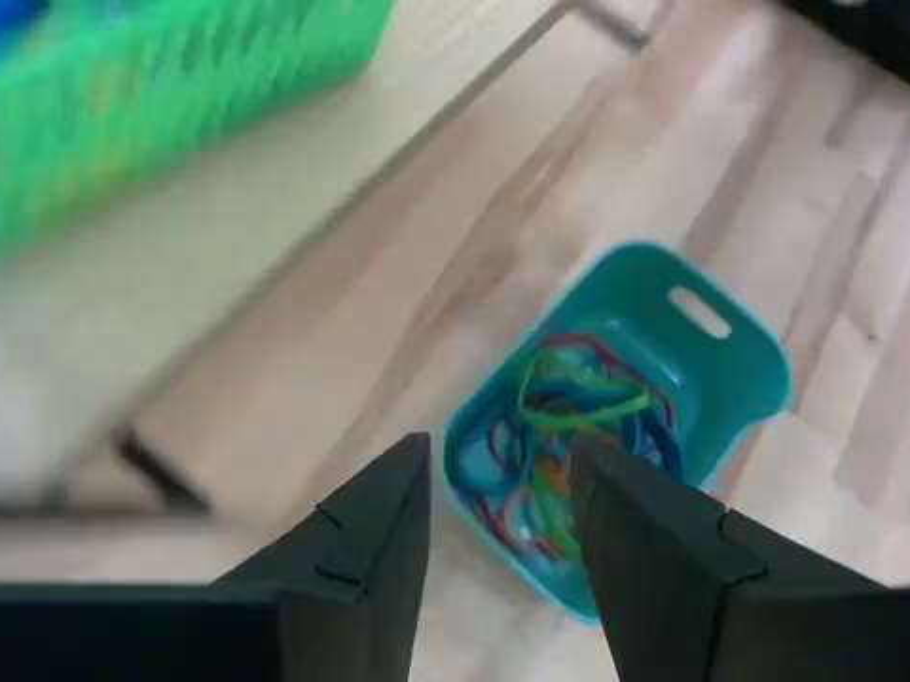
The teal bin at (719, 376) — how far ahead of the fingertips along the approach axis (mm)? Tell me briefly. 182 mm.
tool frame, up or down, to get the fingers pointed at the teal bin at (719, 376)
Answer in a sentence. In the end effector's frame, pointing straight at the teal bin at (719, 376) requires the gripper to move down.
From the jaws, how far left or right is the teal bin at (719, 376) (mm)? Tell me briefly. Roughly 122 mm right for the teal bin at (719, 376).
